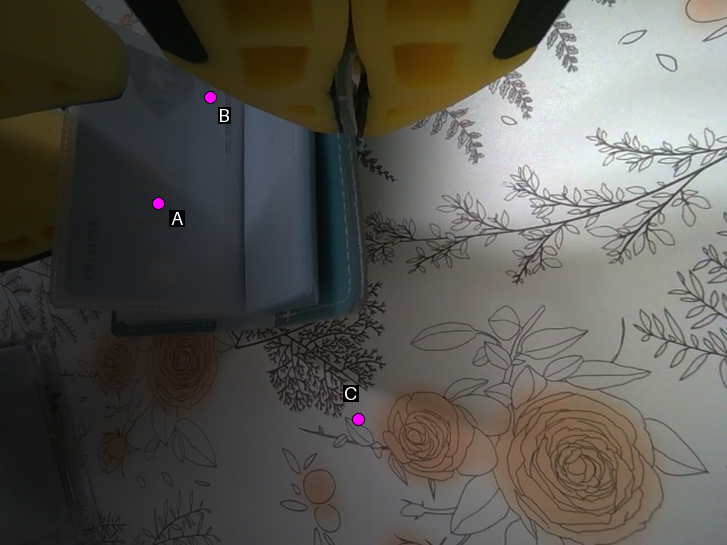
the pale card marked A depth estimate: 120mm
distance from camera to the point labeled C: 146mm
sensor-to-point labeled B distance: 141mm
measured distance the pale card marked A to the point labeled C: 90mm
